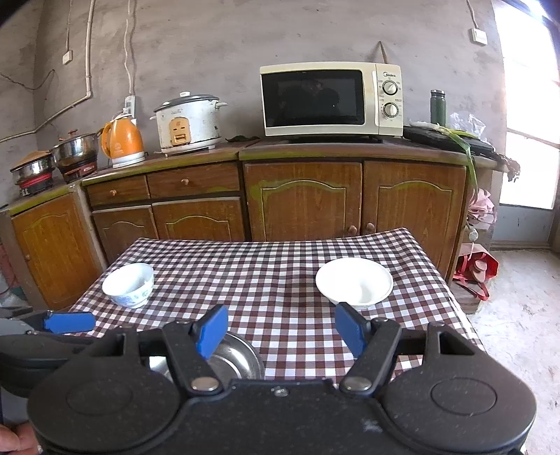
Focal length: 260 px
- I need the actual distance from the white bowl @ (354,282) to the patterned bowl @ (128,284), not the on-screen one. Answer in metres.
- Approximately 0.517 metres.
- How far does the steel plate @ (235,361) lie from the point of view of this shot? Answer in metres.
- Approximately 0.376 metres.
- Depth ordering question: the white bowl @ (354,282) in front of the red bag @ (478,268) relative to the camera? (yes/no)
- Yes.
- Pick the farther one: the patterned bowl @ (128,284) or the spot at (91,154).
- The spot at (91,154).
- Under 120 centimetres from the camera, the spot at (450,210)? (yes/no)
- Yes.
